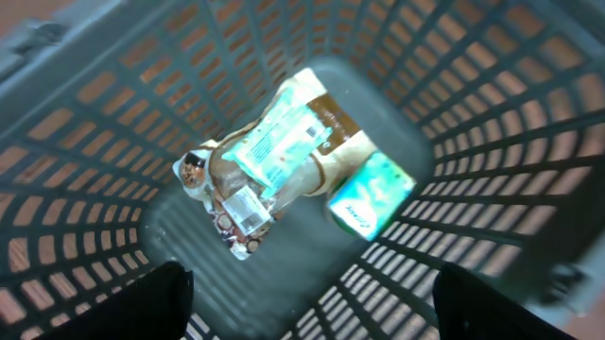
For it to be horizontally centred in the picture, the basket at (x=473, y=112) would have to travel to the left.
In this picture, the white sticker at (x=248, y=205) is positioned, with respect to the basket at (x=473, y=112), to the left.
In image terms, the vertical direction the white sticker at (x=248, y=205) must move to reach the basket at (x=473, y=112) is up.
